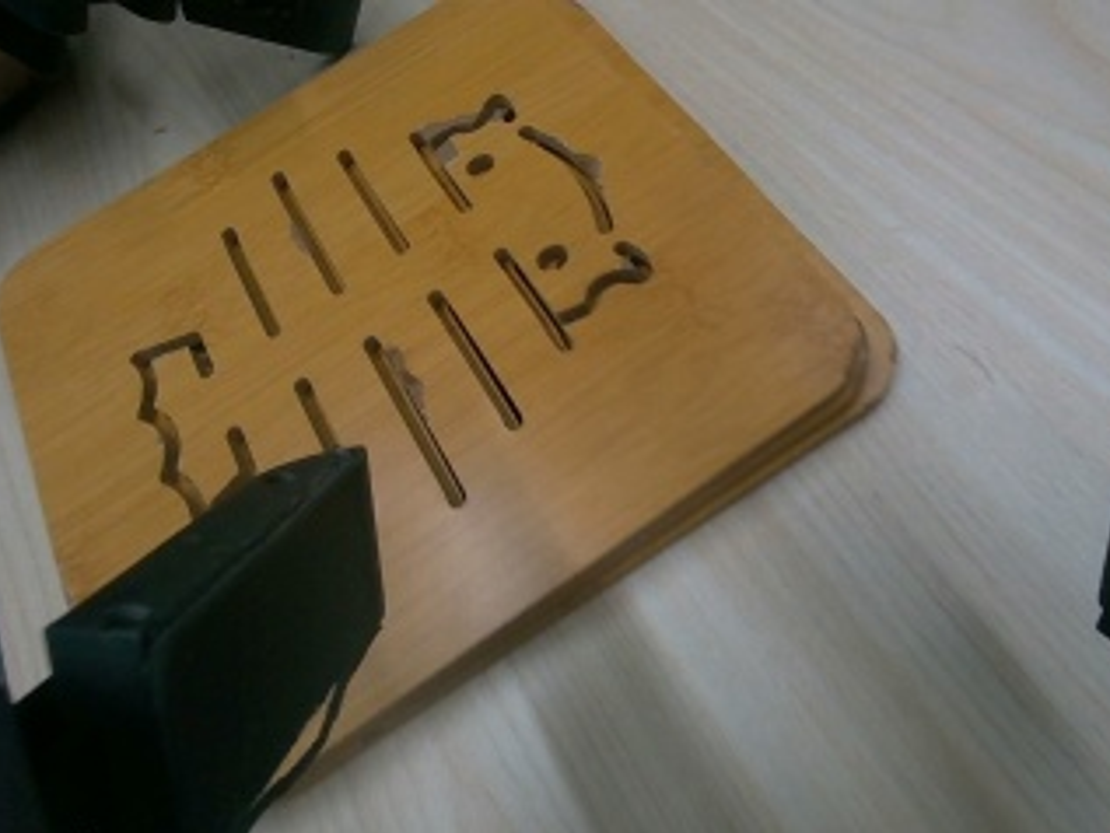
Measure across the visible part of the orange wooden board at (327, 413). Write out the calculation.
Real size ≈ 14.0 cm
Edges: (65, 580), (728, 160)
Size in the image = √((728 − 65)² + (580 − 160)²) = 785 px
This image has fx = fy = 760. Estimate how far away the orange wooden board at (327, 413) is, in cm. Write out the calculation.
Depth = focal length × real size / size in the image = 760 × 14.0 / 785 = 13.6 cm
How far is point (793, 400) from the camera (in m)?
0.12
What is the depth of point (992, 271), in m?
0.14
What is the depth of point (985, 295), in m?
0.14
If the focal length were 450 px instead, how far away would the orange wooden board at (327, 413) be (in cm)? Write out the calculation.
Depth = focal length × real size / size in the image = 450 × 14.0 / 785 = 8.0 cm
